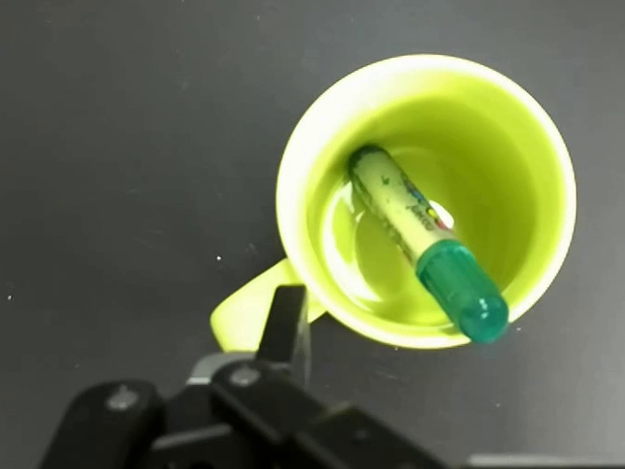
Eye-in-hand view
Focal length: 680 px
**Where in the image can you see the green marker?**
[420, 232]

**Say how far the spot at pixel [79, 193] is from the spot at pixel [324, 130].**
Approximately 13.7 centimeters.

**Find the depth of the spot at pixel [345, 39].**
Maybe 30.2 centimeters.

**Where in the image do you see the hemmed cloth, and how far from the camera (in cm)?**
I can't tell, because I don't see any hemmed cloth.

